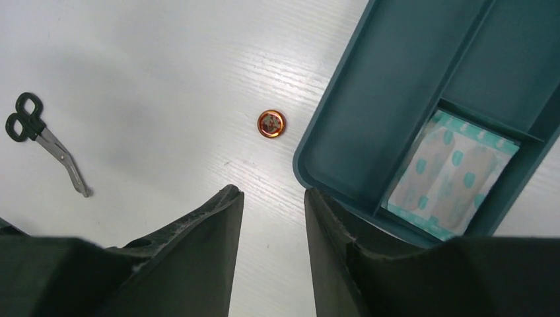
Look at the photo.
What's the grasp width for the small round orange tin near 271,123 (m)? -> Approximately 0.026 m
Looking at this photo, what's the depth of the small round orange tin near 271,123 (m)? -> Approximately 0.262 m
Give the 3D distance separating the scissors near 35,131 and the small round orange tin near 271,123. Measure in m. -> Approximately 0.289 m
